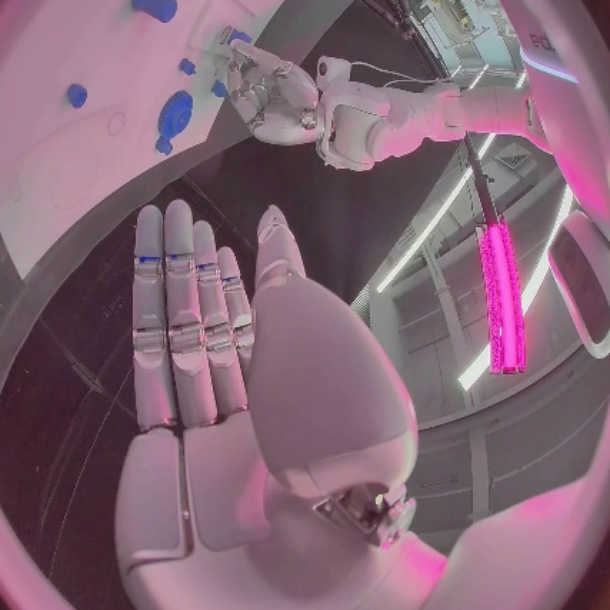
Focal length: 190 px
From where this photo was taken, how far away is the surface at (120, 363)?
1: 26 cm
2: 48 cm
=> 2
The surface at (440, 285) and the surface at (383, 242): which one is nearer to the camera?
1: the surface at (383, 242)
2: the surface at (440, 285)
=> 1
How far apart are the surface at (120, 363) and the surface at (440, 285) in real space, point to point?
1: 200 cm
2: 299 cm
=> 2
Along the viewing direction, how far away is the surface at (143, 139)?
1: 8 cm
2: 16 cm
3: 4 cm
4: 32 cm
=> 2
